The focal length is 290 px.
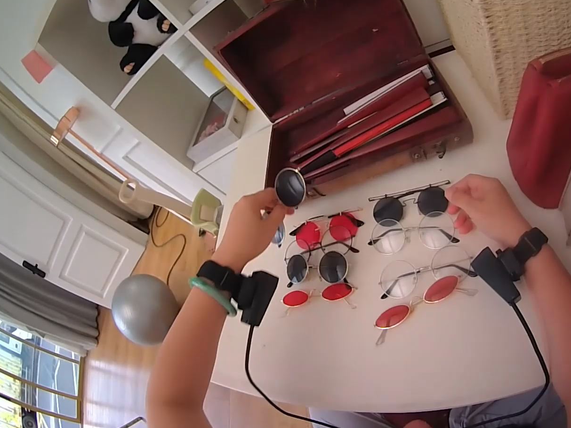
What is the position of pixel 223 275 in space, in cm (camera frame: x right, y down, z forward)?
(-7.3, 7.1, 32.7)

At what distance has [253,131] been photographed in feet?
2.503

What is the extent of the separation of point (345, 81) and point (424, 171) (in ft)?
0.949

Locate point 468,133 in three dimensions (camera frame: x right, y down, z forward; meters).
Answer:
(0.255, -0.111, 0.337)

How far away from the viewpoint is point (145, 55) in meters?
0.612

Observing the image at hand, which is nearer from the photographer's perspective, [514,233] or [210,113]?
[514,233]

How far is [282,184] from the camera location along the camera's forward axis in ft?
1.302

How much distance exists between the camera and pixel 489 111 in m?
0.379

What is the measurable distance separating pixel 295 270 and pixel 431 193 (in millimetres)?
249

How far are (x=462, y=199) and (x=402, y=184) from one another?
12.1 centimetres

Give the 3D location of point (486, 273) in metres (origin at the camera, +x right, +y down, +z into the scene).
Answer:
(0.208, 0.067, 0.247)

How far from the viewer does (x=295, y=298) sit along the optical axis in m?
0.444

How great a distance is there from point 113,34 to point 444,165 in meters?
0.840

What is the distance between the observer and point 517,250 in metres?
0.225

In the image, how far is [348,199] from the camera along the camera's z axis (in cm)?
46.3

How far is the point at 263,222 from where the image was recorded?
13.99 inches

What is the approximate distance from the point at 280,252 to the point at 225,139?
44.4 cm

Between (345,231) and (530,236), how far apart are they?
0.277 metres

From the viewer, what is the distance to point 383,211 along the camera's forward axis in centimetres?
41.4
